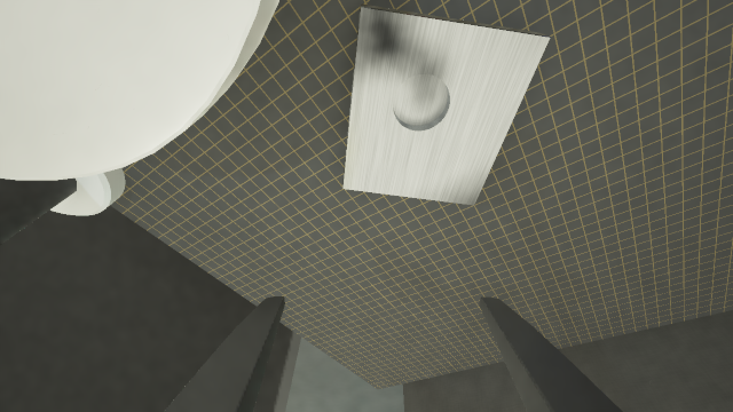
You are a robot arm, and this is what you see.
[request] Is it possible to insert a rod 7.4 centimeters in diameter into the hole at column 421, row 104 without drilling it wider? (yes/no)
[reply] no
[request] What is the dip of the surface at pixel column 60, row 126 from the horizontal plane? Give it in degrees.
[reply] 74°
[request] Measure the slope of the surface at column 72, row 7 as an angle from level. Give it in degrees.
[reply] 31°
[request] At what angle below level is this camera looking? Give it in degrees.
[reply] 52°
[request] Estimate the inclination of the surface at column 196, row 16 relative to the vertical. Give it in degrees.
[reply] 50°
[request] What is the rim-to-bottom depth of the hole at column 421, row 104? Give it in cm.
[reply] 0.8 centimeters
